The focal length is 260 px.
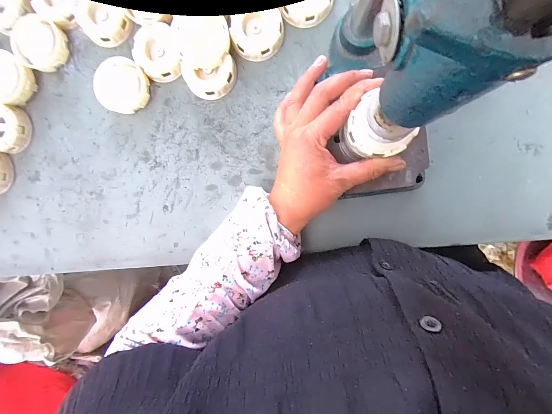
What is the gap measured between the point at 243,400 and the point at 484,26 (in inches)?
8.14

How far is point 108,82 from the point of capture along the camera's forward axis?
31.4 cm

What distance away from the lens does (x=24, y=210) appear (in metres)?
0.349

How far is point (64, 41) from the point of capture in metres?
0.330

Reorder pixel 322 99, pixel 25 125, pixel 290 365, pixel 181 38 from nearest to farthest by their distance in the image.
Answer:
pixel 290 365
pixel 322 99
pixel 181 38
pixel 25 125

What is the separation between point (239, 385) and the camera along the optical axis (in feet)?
0.534

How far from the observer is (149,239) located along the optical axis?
34.0cm

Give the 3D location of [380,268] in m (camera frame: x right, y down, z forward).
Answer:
(0.096, 0.057, 0.247)

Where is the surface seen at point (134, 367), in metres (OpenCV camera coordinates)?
(-0.115, 0.130, 0.210)

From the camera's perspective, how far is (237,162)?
33.0 centimetres

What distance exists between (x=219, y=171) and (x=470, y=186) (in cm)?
30.0

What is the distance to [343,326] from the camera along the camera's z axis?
18.1 cm

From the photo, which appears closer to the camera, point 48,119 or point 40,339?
point 48,119

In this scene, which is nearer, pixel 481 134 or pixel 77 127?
pixel 481 134

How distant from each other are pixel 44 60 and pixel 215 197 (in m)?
0.279

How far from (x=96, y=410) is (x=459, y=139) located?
1.385ft

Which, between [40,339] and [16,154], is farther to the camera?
[40,339]

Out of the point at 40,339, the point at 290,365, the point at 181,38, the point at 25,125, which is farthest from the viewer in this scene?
the point at 40,339

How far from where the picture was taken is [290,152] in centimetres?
25.9

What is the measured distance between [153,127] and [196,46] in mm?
113

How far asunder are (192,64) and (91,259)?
0.285 meters

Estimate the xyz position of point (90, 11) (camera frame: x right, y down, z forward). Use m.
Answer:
(-0.234, -0.246, 0.322)

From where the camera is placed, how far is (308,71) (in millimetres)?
268
